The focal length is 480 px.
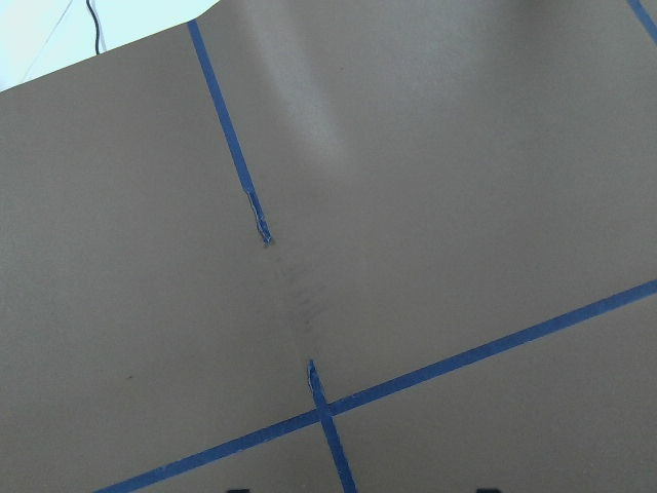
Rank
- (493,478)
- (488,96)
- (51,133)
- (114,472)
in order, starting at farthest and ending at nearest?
(51,133), (488,96), (114,472), (493,478)

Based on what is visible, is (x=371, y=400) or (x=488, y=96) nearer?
(x=371, y=400)

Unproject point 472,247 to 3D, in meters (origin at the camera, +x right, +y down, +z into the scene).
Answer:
(0.121, -0.002, 0.403)

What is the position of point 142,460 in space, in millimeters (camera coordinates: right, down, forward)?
(-150, 170, 383)

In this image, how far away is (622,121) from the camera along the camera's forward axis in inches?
16.46

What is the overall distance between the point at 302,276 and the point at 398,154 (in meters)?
0.140

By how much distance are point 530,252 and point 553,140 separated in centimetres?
10.6

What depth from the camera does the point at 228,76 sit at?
470mm

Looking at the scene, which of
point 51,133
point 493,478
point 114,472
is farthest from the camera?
point 51,133

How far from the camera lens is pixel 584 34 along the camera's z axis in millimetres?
444

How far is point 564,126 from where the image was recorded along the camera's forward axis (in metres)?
0.423

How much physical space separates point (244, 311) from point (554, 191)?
0.284 m

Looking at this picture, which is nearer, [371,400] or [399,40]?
[371,400]

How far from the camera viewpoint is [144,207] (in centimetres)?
44.1

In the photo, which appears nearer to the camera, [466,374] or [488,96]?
[466,374]

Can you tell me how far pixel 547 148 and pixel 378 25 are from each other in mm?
201

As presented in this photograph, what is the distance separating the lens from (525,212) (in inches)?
15.98

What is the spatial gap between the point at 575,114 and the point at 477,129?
8.6 centimetres

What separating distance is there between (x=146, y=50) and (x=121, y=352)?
30.2 cm

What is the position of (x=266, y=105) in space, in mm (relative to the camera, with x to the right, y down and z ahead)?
(-60, -138, 458)

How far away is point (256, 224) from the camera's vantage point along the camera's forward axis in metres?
0.427

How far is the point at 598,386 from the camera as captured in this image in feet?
1.198

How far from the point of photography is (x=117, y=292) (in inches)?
16.61
